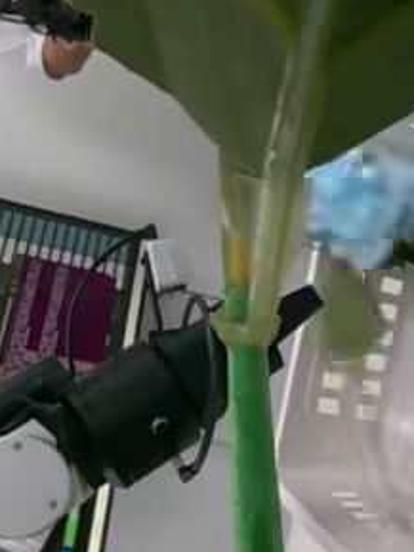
Input: How far off is the surface at column 29, row 516 from whoever took this picture in inches?
Output: Approx. 19.0 inches.
Input: How far off is the surface at column 123, row 379 from whoever took this picture in inches?
Output: Approx. 20.5 inches.
Input: How far off is the surface at column 18, row 528 from whoever took this picture in inches?
Output: Approx. 18.9 inches.
Input: How far off is the surface at column 23, row 90 from whoever took this picture in inches?
Output: Approx. 83.8 inches.
